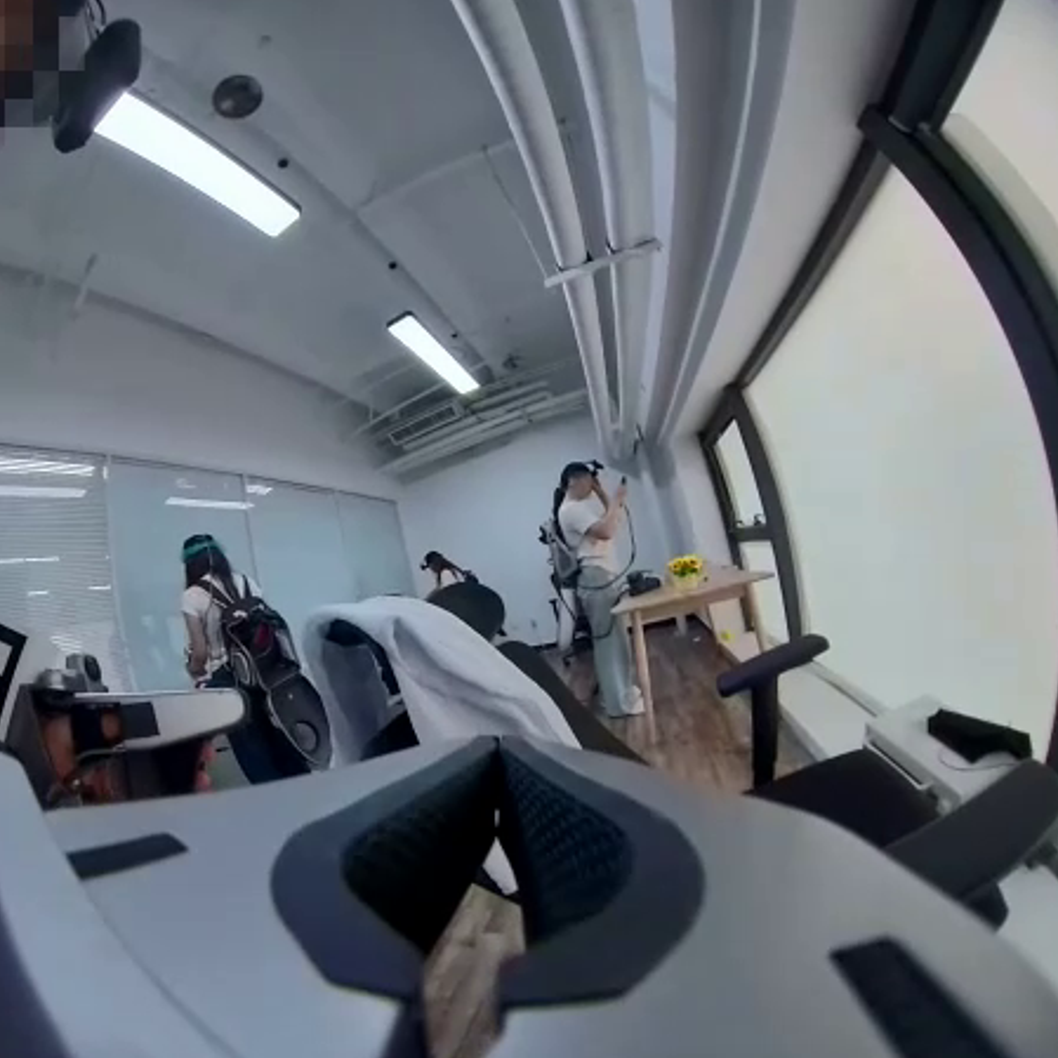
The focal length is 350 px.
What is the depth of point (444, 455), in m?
4.469
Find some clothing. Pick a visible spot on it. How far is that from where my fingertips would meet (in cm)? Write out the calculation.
Where the fingertips would meet: at (475, 729), depth: about 10.7 cm
Clothing: at (576, 514), depth: about 208.2 cm
Forward = object depth - fingertip depth = 208.2 - 10.7 = 197.5 cm
Right of the fingertips: about 47.9 cm
Down from the fingertips: about -34.2 cm
Straight-line distance = sqrt(forward^2 + right^2 + down^2) = sqrt(197.5^2 + 47.9^2 + (-34.2)^2) = 206.1 cm
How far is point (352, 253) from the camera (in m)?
1.906
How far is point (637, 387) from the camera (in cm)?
209.4
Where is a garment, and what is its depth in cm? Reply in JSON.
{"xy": [597, 585], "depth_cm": 207.6}
